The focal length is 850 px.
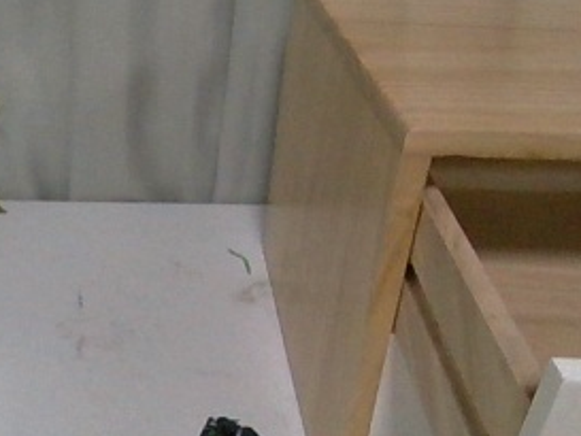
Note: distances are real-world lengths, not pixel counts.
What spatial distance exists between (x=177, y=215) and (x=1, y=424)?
264 mm

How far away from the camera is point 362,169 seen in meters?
0.379

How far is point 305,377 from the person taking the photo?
484 millimetres

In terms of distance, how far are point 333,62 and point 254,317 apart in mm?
197

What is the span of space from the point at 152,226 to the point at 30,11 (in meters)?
0.185

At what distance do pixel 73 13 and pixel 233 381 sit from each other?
0.938 ft

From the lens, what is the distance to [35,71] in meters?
0.616

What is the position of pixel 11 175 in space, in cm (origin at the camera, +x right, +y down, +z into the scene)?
(-22.2, -3.5, 65.7)

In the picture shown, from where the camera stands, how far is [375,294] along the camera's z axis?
1.182ft

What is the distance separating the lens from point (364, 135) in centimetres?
37.8

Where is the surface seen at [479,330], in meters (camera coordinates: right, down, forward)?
(0.058, 0.036, 0.281)

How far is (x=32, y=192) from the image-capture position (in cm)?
67.0

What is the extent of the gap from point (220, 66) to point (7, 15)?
0.524ft

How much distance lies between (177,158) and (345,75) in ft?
0.930

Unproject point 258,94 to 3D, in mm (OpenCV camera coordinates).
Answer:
(-25, -91, 640)

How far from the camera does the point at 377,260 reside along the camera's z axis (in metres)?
0.354

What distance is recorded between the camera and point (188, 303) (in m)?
0.574

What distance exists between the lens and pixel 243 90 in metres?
0.636
